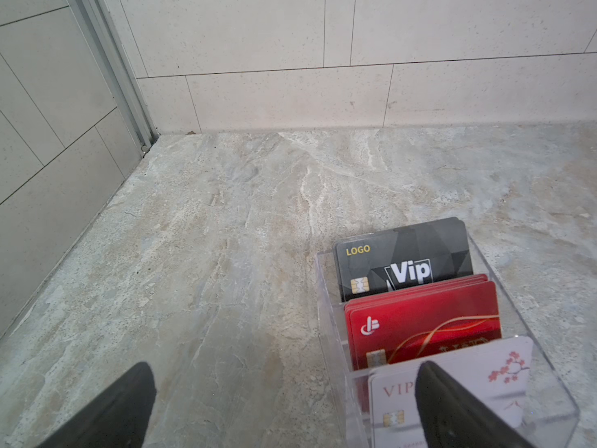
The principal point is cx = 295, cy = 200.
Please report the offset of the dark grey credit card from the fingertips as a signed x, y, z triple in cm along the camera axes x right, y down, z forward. (7.5, -2.7, 7.9)
